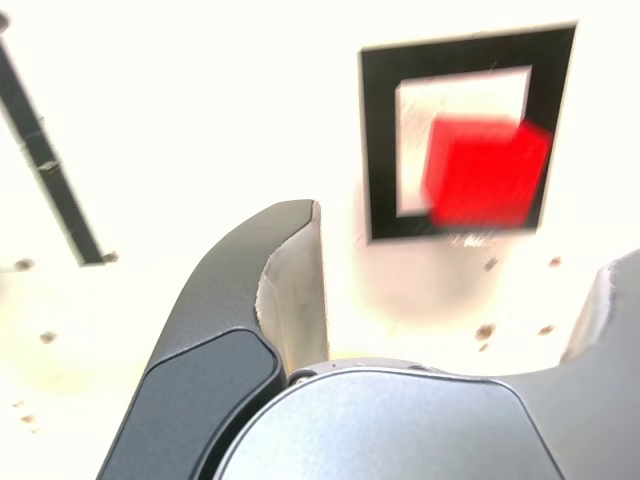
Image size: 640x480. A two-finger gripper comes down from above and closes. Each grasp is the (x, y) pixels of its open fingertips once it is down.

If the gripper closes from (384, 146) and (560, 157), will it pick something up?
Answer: Yes

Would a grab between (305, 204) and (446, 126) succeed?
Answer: No

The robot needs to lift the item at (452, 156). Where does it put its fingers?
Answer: [[398, 199], [557, 129]]

